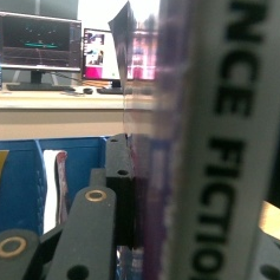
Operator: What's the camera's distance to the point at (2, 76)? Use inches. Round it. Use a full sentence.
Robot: The point at (2, 76) sits 70 in from the camera.
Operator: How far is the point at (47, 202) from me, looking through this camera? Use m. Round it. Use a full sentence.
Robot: The camera is separated from the point at (47, 202) by 0.18 m.
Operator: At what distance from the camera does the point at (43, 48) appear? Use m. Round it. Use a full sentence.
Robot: The distance from the camera to the point at (43, 48) is 1.69 m.
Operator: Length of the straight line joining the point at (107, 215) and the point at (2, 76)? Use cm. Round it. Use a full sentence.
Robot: The real-world distance between the point at (107, 215) and the point at (2, 76) is approximately 203 cm.
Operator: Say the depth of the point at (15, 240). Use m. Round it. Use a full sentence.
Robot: The range from the camera to the point at (15, 240) is 0.06 m.
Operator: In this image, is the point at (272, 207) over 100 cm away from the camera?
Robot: no
